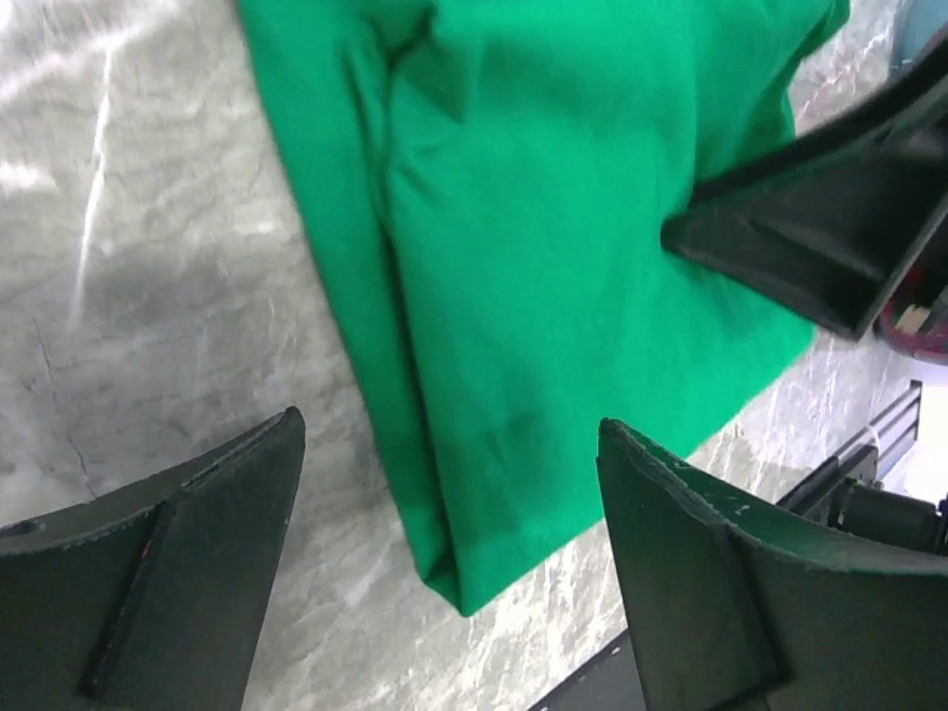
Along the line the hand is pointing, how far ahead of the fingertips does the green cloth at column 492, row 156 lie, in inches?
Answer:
2.9 in
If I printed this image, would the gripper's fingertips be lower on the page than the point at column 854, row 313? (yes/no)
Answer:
Yes
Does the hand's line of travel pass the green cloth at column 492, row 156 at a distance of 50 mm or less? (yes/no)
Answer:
Yes
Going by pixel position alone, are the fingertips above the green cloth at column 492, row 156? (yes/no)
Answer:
No
